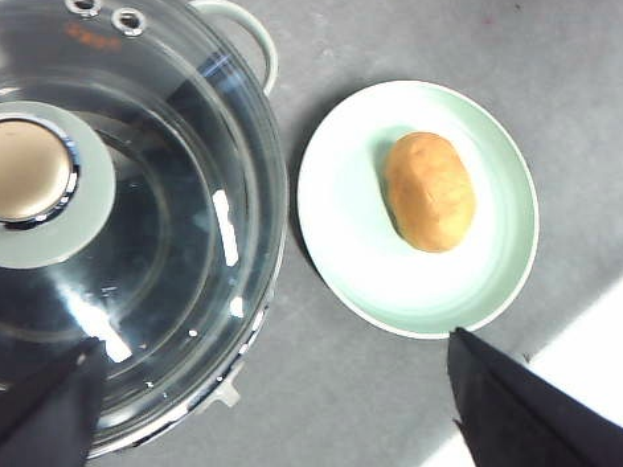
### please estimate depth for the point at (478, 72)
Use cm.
Roughly 53.4 centimetres.

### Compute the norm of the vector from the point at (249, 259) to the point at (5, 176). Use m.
Estimated: 0.132 metres.

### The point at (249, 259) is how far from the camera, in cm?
32.0 centimetres, roughly.

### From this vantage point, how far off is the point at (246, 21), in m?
I'd say 0.342 metres.

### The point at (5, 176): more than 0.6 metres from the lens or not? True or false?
False.

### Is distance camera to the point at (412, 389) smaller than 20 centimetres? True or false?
False.

